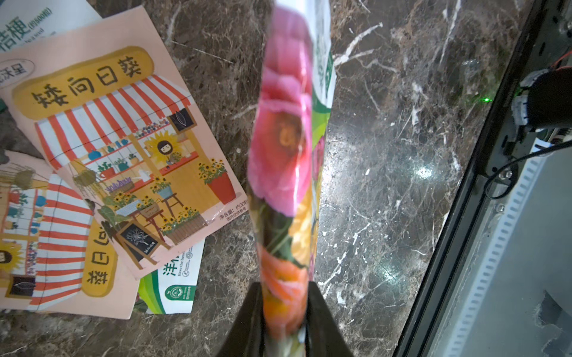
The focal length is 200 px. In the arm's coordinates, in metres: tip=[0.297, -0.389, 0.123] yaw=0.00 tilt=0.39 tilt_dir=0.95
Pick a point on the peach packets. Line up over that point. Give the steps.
Peach packets: pixel (123, 148)
Where the gripper would land: (284, 291)
Gap right in the picture ≈ -0.105 m
Gap up in the picture ≈ 0.063 m
Picture right, in the arm's axes = (cos(yaw), sin(yaw)) = (cos(0.00), sin(0.00)) = (1.000, 0.000)
Picture up, in the arm's axes = (-sin(yaw), cos(yaw)) = (0.000, 1.000)
Move = gap right × picture right + gap up × picture up = -0.105 × (1.000, 0.000) + 0.063 × (0.000, 1.000) = (-0.105, 0.063) m
New position = tip + move = (0.297, -0.389) + (-0.105, 0.063) = (0.192, -0.326) m
Length of the move = √((-0.105)² + 0.063²) = 0.122 m
Lined up before moving (within 0.02 m)? 0.122 ≥ 0.02, so no
